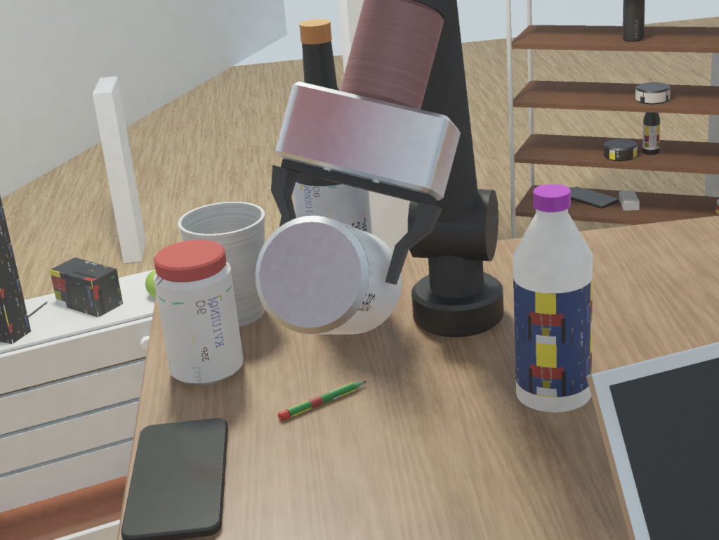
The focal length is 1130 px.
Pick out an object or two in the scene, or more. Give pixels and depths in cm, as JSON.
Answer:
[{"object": "bottle", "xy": [552, 307], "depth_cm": 93.8}, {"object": "jar", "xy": [198, 312], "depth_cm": 103.3}]

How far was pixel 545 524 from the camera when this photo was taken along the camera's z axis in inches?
33.24

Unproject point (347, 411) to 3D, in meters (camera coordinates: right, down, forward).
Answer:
(-0.010, 0.126, 1.009)

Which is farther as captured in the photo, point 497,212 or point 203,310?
point 497,212

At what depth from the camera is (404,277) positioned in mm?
1251

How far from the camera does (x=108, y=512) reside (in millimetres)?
2263

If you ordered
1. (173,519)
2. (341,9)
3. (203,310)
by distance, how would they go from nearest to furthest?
(173,519), (203,310), (341,9)

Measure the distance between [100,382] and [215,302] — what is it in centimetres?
117.1

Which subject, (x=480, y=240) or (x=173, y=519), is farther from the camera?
(x=480, y=240)

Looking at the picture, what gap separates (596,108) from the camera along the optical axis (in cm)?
288.6

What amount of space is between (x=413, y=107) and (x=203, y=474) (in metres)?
0.367

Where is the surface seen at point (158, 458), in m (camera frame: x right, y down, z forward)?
(-0.169, 0.158, 0.950)

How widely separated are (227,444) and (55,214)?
118.63 inches

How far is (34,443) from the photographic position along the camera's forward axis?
212.9cm

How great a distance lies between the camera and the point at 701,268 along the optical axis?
3.979ft

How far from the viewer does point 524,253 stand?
0.940 metres

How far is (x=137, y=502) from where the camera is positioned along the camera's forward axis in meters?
0.896

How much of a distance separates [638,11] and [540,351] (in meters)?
2.029
